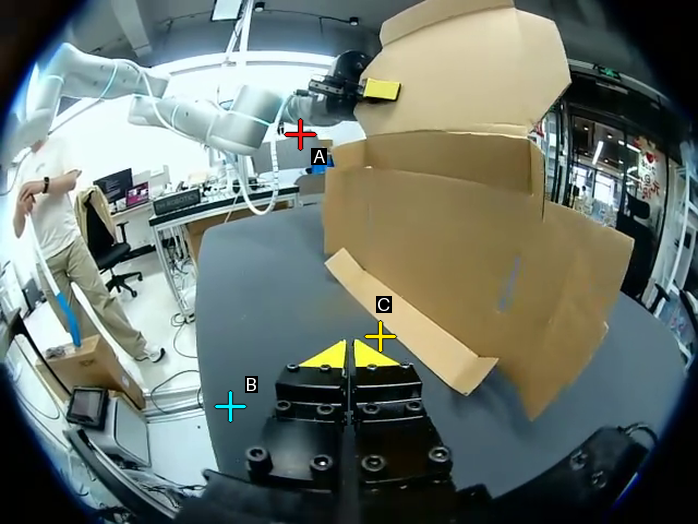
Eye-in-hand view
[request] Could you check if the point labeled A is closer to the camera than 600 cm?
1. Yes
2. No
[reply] 1. Yes
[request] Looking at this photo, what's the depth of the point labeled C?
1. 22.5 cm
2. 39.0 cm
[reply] 1. 22.5 cm
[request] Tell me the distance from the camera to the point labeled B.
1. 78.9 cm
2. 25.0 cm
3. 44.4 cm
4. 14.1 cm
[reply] 4. 14.1 cm
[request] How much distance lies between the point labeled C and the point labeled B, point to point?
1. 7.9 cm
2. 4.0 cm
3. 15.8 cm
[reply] 3. 15.8 cm
